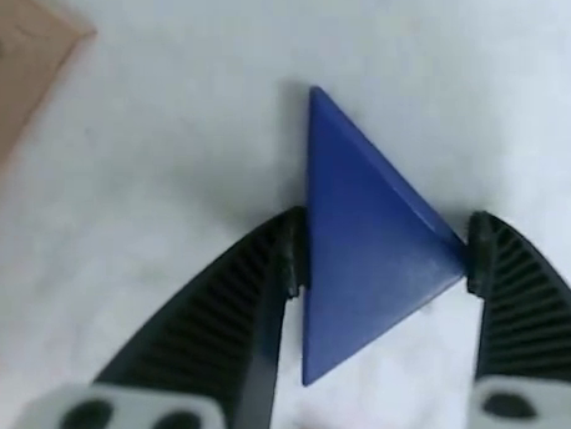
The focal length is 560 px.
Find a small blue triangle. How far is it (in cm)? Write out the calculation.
Position in the image: (365, 232)
Opposite edges: (307, 236), (458, 239)
Apparent size = √((458 - 307)² + (239 - 236)²) = 151 px
True size ≈ 3.1 cm
Depth = focal length × true size / apparent size = 560 × 3.1 / 151 = 11.5 cm
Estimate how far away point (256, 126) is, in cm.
10.5
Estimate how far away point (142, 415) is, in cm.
7.4
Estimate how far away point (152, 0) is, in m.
0.097
